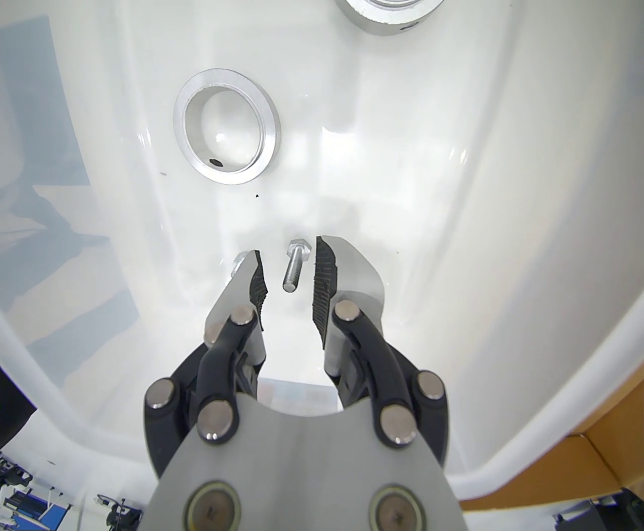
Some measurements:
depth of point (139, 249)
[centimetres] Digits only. 17
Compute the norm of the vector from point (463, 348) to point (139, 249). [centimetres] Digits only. 25
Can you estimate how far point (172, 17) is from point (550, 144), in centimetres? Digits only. 19
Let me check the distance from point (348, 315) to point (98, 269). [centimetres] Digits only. 19
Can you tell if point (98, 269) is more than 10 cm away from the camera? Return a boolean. true
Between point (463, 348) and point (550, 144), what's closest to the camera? point (550, 144)
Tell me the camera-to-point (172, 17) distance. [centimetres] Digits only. 10
